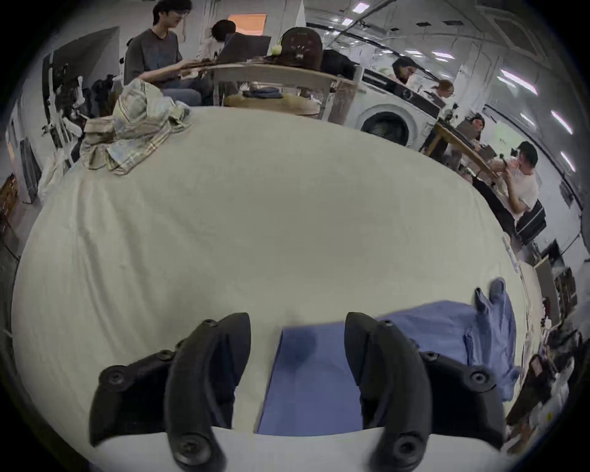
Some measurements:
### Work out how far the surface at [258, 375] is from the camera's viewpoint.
4.8in or so.

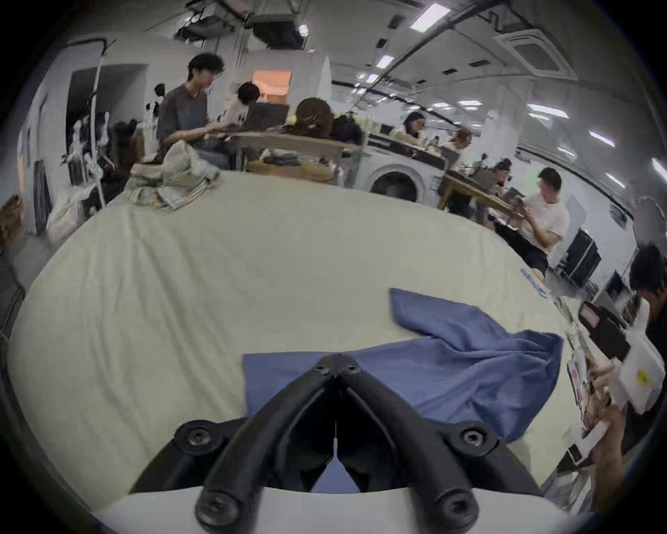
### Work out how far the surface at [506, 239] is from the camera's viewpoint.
47.7in or so.

